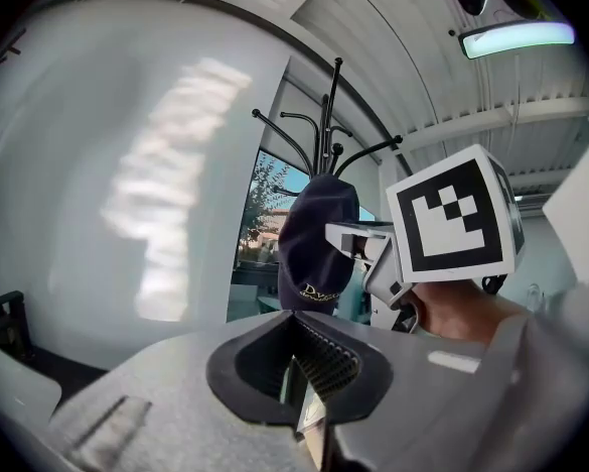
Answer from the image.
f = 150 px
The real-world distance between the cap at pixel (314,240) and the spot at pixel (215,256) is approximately 34 cm.
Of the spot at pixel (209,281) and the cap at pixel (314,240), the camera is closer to the cap at pixel (314,240).
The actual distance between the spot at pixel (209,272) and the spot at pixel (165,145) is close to 41 cm.
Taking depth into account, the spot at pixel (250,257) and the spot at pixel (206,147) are 53 cm apart.
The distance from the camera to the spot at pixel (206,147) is 41 cm.
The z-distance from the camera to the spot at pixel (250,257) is 75 cm.
